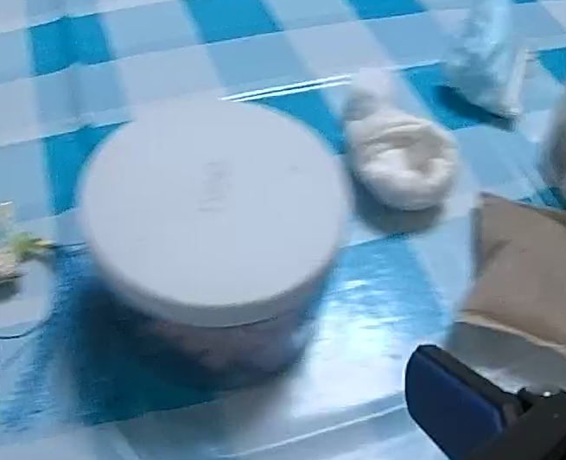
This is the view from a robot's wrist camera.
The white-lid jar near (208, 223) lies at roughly 225 millimetres from the camera.
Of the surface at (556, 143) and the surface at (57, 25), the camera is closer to the surface at (556, 143).
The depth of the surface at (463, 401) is 118 millimetres.
